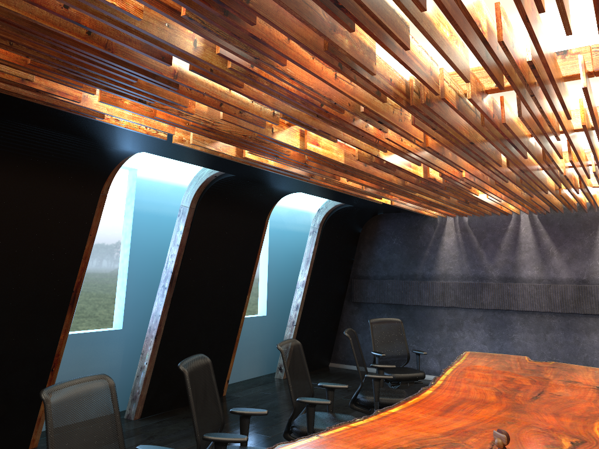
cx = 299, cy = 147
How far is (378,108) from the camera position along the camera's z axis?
11.5 ft

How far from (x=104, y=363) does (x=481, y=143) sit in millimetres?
5519

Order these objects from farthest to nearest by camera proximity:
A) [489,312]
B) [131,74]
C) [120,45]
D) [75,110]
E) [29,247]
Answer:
[489,312] → [29,247] → [75,110] → [131,74] → [120,45]

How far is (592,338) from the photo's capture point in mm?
8155

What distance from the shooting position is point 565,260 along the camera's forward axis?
8.58 meters

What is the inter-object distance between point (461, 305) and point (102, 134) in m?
7.26

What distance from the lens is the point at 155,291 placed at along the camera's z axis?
7559 mm

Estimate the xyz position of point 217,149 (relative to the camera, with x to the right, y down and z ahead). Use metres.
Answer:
(-0.75, 0.02, 4.67)

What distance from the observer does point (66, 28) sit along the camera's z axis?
2.42 m

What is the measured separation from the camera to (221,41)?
98.5 inches

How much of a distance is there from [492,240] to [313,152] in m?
5.96

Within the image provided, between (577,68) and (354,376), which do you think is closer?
(577,68)

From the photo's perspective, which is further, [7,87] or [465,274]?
[465,274]

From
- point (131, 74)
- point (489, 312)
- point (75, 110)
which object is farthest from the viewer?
point (489, 312)

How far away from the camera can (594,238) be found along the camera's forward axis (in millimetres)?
8419

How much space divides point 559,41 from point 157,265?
613 centimetres

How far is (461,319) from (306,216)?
3.79 metres

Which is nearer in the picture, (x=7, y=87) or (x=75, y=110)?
(x=7, y=87)

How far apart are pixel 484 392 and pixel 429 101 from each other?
297cm

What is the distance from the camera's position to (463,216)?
930 centimetres

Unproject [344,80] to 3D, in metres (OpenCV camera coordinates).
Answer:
(0.28, -0.40, 3.12)

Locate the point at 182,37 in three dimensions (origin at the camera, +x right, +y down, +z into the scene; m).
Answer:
(-0.59, -0.55, 2.56)

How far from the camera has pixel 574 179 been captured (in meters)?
6.23
